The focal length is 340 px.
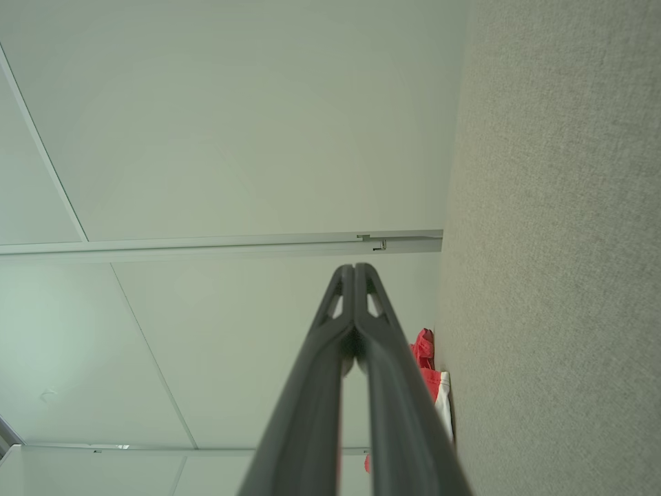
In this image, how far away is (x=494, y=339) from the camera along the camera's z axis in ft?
1.021

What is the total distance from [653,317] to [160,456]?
1.705 m

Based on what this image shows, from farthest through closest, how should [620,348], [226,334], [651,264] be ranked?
[226,334], [620,348], [651,264]

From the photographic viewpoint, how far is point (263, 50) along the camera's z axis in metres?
0.662

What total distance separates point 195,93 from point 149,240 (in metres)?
0.405

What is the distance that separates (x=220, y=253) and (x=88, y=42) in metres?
0.522

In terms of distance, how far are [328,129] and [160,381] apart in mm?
1028

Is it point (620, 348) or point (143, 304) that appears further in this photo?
point (143, 304)

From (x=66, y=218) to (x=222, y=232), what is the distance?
0.401 m

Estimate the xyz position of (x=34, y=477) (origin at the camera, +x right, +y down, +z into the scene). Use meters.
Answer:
(-1.214, 0.943, 1.373)

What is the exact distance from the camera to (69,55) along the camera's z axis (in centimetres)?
68.3

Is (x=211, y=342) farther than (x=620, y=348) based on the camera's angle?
Yes

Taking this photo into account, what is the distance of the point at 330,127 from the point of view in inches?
28.68

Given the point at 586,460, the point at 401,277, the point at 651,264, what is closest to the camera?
the point at 651,264

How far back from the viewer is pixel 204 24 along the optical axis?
64.4 centimetres

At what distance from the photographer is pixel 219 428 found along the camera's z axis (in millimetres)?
1294

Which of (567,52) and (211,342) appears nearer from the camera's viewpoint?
(567,52)

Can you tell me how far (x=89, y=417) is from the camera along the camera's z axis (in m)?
1.314

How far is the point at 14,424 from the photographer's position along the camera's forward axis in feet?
4.508

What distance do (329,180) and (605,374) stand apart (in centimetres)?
67.0

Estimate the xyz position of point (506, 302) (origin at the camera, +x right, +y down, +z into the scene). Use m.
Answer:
(0.149, 0.046, 0.281)

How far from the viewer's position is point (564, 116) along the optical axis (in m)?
0.193

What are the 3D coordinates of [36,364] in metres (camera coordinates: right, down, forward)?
(-1.007, 0.401, 1.172)
